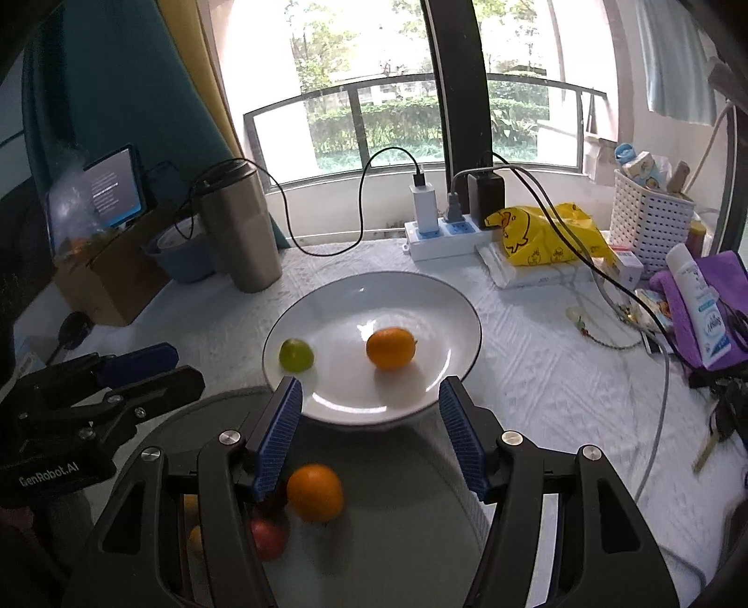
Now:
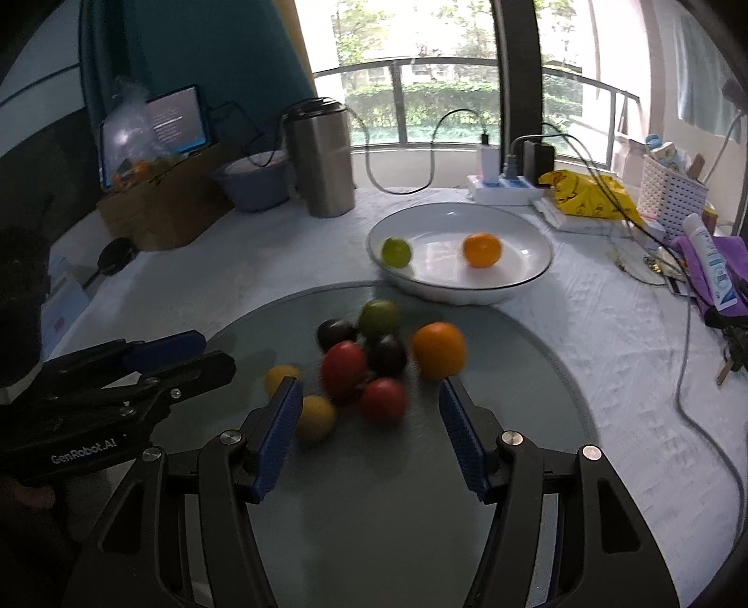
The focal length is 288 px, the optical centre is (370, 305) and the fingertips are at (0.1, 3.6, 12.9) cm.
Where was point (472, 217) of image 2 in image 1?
[395, 289]
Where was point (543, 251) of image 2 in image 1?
[472, 335]
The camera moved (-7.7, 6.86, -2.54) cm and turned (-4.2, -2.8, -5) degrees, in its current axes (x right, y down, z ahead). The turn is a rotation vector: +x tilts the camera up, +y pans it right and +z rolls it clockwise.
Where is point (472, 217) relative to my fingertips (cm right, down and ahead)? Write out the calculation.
Same point in image 1: (395, 289)
Lens distortion: too large to triangulate
Depth by eye ≈ 31.1 cm
Right of the camera ≈ 12.0 cm
Down from the camera ≈ -10.3 cm
Offset = (right, down, depth) − fingertips = (12.0, -10.3, 31.1) − (0.1, 3.6, 12.9) = (11.9, -13.9, 18.2) cm
Between the fingers? no
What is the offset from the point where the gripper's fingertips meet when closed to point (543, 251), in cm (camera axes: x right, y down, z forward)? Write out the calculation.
Same point in image 1: (472, 335)
Lens distortion: too large to triangulate
Depth by eye ≈ 22.9 cm
Right of the camera ≈ 16.1 cm
Down from the camera ≈ -4.9 cm
Offset = (right, down, depth) − fingertips = (16.1, -4.9, 22.9) − (0.1, 3.6, 12.9) = (16.0, -8.5, 10.0) cm
Between the fingers? no
